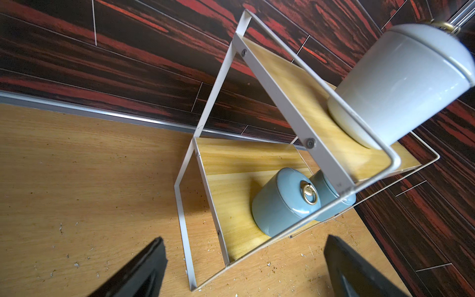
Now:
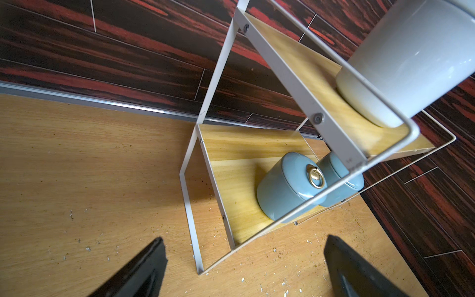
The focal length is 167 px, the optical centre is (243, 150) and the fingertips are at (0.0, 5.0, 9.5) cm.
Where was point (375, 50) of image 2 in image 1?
[363, 79]
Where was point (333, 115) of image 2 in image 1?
[324, 141]
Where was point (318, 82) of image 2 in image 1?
[311, 106]
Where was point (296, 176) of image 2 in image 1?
[290, 192]
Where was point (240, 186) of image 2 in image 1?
[236, 201]
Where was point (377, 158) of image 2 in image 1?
[364, 184]
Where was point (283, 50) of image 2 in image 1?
[278, 74]
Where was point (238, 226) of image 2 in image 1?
[233, 242]
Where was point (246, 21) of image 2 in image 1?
[244, 46]
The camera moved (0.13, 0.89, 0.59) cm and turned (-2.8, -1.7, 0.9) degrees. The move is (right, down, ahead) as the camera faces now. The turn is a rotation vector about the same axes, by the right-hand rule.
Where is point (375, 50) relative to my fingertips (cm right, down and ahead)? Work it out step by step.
Same point in image 1: (363, 79)
Lens distortion: small
With the camera's turn undone = (363, 79) rotated by (2.8, 1.7, -0.9) degrees = (372, 65)
Disparity in y = 65 - 50 = 15 px
Pixels from centre = 65 - 150 = -85 px
Depth = (focal length * move down - pixels from centre * move ahead) / disparity = (167 * 0.89 - (-85) * 0.59) / 15 = (148.63 - (-50.15)) / 15 = 198.78 / 15 = 13.3 cm
Right of the camera: about 10.6 cm
Down from the camera: about -7.5 cm
Offset = (right, down, depth) - fingertips = (10.6, -7.5, 13.3) - (0.0, 5.0, 9.5) = (10.6, -12.5, 3.8) cm
Would the fingertips close on that exact spot? no
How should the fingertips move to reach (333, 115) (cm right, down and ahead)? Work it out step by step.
Same point in image 1: (324, 141)
Lens distortion: small, but non-square pixels can throw off triangulation
Depth: about 11.6 cm
Right of the camera: about 6.3 cm
Down from the camera: about -2.2 cm
Offset = (right, down, depth) - fingertips = (6.3, -2.2, 11.6) - (0.0, 5.0, 9.5) = (6.3, -7.2, 2.1) cm
Would the fingertips close on that exact spot? no
